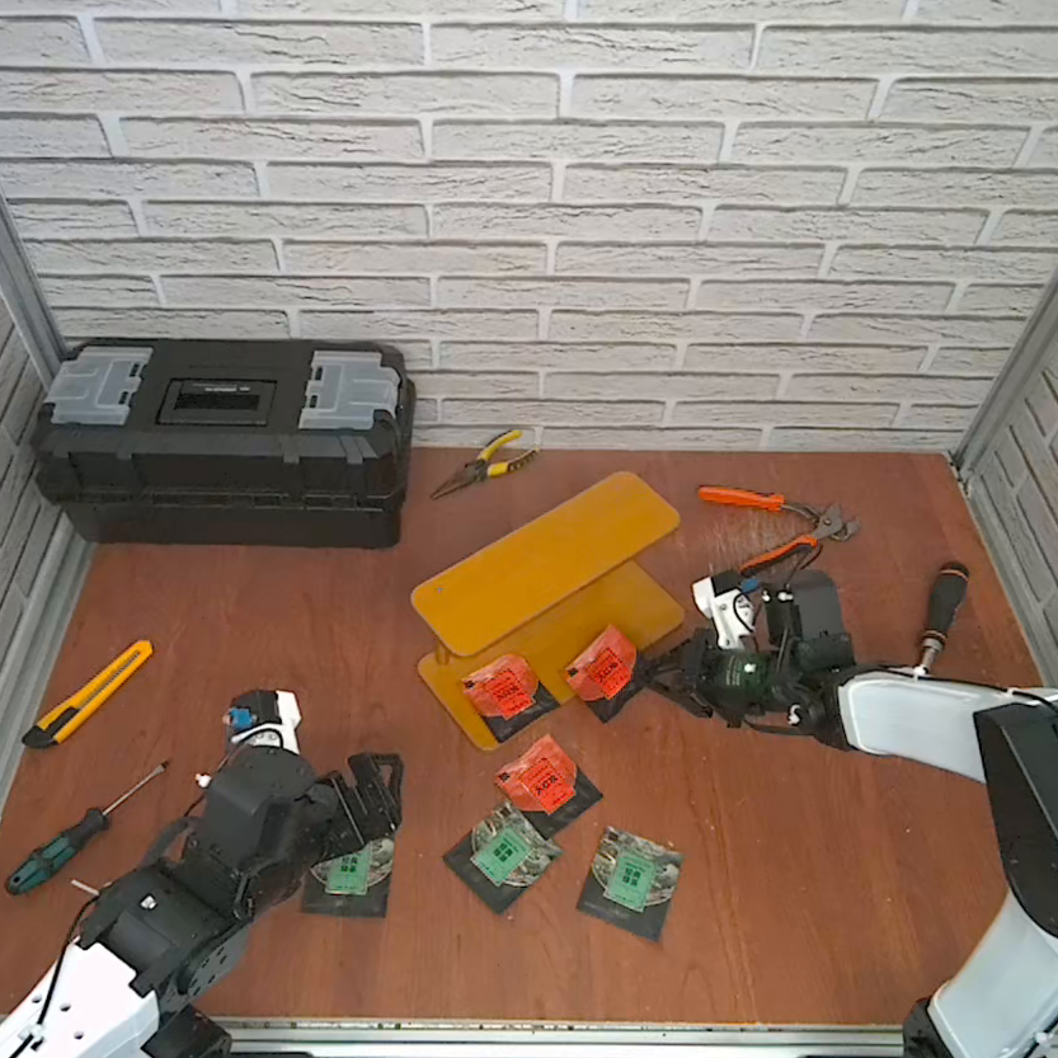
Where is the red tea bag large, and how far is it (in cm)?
(503, 691), 98.8 cm
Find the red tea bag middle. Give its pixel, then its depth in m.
(542, 784), 0.933 m
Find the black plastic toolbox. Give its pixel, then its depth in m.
(139, 445), 1.000 m
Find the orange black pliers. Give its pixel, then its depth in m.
(831, 523), 1.148 m
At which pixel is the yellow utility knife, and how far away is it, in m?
(69, 714), 0.969 m
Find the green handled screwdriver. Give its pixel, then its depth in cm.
(50, 852), 86.5 cm
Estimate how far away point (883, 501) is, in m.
1.199
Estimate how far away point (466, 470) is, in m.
1.202
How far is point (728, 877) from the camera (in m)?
0.882
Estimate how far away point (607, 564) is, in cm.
93.9
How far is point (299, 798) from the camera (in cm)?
61.9
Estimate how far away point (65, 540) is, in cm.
118.7
